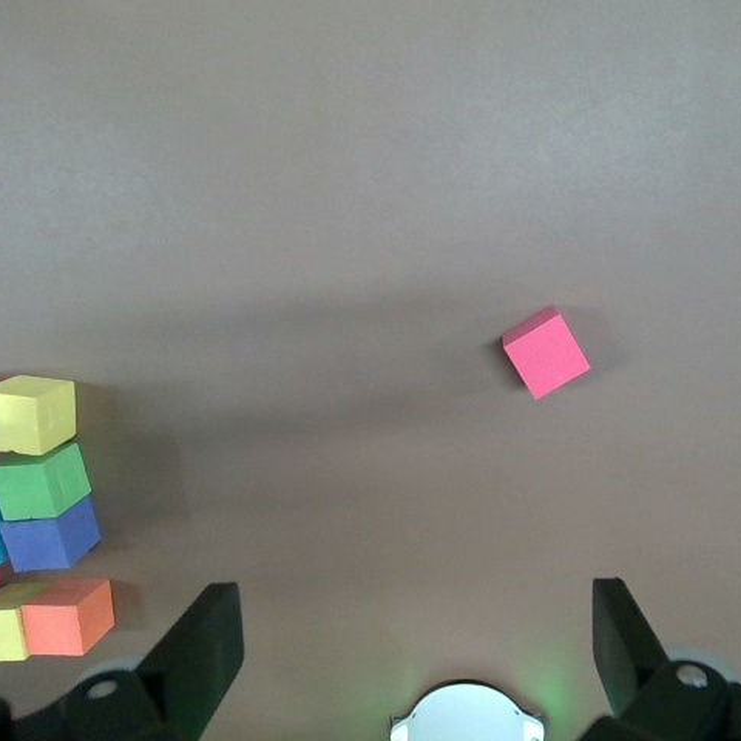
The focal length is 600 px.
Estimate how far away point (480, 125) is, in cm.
55.2
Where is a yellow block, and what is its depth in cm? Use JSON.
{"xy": [27, 412], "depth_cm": 56.9}
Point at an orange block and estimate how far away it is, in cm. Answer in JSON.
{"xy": [68, 616], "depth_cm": 63.9}
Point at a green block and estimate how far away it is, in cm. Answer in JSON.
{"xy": [40, 487], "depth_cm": 59.5}
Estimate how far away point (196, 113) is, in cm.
55.9
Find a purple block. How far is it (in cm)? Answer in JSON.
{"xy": [57, 541], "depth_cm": 61.3}
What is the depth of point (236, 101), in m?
0.56
